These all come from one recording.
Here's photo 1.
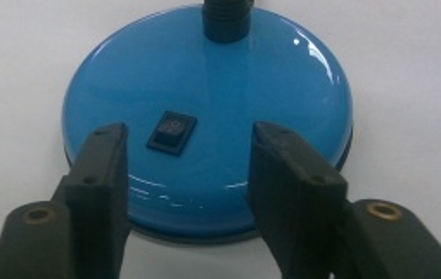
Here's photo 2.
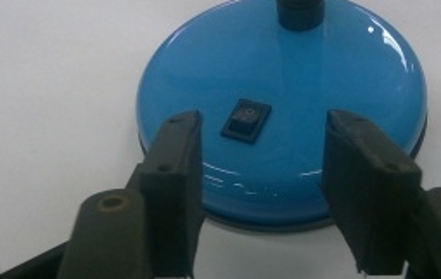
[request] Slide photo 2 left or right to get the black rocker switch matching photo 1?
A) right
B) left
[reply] B) left
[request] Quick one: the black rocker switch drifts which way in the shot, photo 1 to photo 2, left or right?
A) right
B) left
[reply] A) right
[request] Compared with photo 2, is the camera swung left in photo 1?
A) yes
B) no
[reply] B) no
